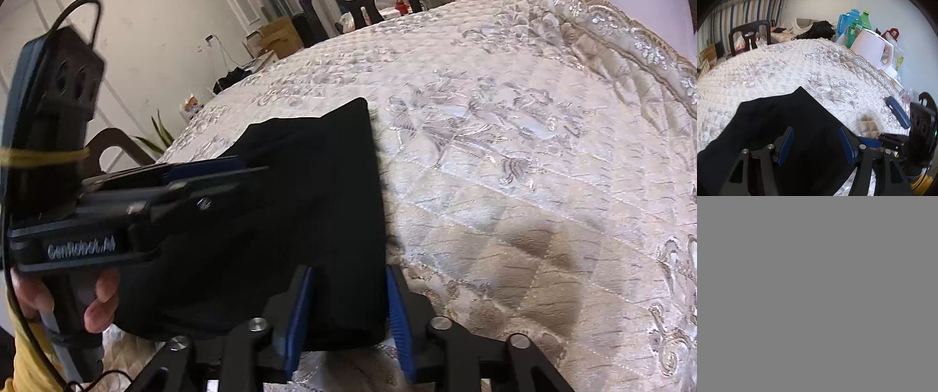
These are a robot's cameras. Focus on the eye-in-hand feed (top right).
The Euclidean distance from the black chair @ (749,37) to the quilted floral tablecloth @ (772,70) measures 25.6 inches.
The quilted floral tablecloth @ (772,70) is at a depth of 10.0 inches.
The estimated depth of the spot at pixel (791,31) from the camera is 79.3 inches.
